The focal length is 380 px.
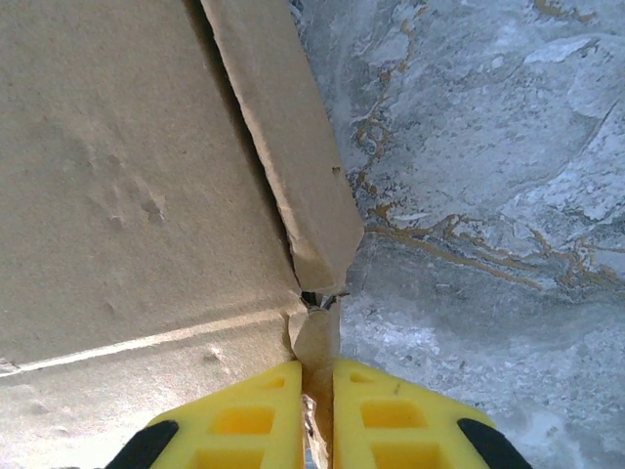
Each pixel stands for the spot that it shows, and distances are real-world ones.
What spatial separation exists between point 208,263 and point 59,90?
52 mm

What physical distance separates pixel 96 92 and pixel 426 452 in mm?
96

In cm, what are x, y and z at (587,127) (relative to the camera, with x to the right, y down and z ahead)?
(7.4, -2.9, 10.2)

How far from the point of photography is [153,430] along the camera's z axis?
2.43 inches

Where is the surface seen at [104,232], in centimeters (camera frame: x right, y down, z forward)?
(-5.4, -0.1, 9.9)

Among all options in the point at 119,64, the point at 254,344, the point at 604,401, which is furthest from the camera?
the point at 604,401

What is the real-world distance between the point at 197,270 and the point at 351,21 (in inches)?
3.20

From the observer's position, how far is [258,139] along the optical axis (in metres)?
0.07

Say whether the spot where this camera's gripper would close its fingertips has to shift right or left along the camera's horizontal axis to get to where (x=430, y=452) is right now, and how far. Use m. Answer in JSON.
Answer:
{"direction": "right", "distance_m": 0.017}

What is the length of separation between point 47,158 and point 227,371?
7.3 centimetres

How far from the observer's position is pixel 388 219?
4.91 inches

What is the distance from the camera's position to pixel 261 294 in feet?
0.30

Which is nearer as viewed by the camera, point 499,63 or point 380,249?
point 499,63

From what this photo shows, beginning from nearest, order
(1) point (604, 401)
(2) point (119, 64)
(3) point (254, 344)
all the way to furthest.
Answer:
(2) point (119, 64) < (3) point (254, 344) < (1) point (604, 401)

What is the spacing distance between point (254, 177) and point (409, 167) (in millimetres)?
57

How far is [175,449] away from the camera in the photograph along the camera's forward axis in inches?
2.24

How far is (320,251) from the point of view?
0.08 metres

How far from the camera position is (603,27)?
9.5cm

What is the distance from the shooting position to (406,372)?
143 mm

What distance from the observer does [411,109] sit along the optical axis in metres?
0.11

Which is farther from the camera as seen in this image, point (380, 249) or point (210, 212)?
point (380, 249)

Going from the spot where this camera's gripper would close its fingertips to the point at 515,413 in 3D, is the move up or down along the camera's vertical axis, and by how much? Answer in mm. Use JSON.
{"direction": "down", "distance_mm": 29}

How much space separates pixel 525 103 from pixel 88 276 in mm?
131

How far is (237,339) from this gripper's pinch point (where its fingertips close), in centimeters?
2.4

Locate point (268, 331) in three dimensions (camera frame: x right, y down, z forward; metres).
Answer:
(-0.012, 0.024, 0.096)

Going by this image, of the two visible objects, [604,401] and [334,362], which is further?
[604,401]

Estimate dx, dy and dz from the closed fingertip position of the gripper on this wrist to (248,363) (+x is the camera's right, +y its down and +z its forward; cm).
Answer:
(-1.9, 0.0, 1.1)
